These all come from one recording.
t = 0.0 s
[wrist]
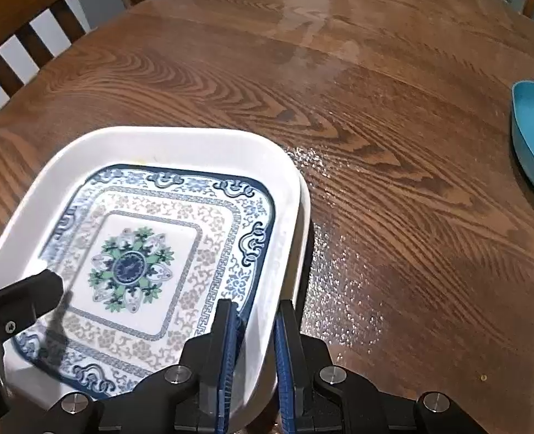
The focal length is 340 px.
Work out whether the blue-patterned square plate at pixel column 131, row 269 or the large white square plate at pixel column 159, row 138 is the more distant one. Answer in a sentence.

The large white square plate is the farther one.

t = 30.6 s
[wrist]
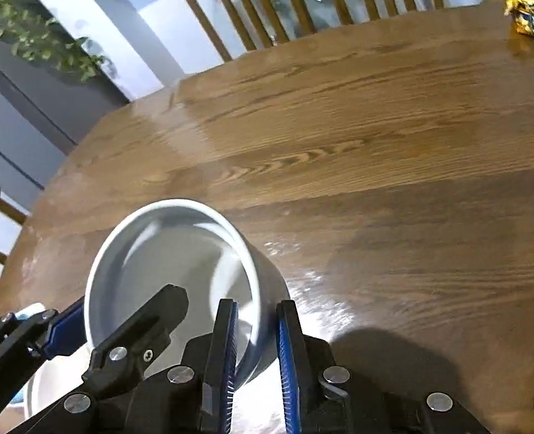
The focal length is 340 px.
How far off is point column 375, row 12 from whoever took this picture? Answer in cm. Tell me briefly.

Somewhere near 91.7 cm.

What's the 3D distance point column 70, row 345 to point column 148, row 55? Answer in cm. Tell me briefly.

Estimated: 146.1 cm.

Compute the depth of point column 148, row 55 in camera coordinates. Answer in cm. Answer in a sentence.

I'd say 130.0 cm.

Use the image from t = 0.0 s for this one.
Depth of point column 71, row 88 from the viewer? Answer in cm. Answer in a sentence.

It's roughly 26.3 cm from the lens.

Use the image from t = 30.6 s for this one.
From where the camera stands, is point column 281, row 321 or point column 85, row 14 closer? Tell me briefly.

point column 281, row 321

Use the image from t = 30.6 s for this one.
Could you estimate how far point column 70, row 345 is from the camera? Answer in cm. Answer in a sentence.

I'd estimate 13.3 cm.

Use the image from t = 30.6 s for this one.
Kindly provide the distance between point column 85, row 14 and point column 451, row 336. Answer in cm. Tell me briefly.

Around 152.3 cm, point to point.

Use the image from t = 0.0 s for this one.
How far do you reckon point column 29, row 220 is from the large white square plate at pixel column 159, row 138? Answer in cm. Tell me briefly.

About 8.4 cm.

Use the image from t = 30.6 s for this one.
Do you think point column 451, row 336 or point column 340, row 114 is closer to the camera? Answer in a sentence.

Point column 451, row 336 is nearer the lens.

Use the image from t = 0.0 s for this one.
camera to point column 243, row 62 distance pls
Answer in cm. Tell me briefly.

25.2 cm or so.

